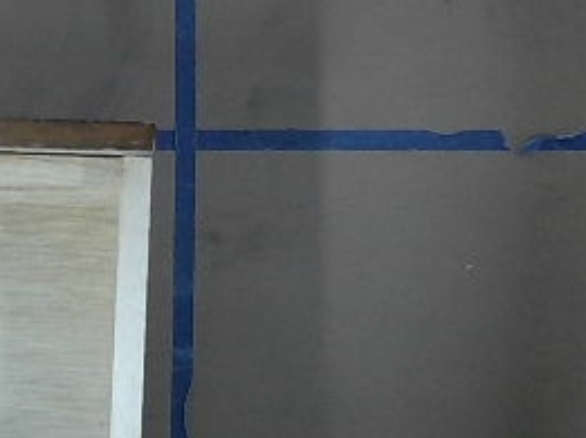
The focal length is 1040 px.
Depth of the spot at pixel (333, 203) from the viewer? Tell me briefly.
Its depth is about 20.1 inches.
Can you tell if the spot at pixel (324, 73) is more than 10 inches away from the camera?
yes
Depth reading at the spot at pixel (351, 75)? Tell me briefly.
Maybe 19.7 inches.
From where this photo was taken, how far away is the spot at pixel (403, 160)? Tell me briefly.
Approximately 20.2 inches.
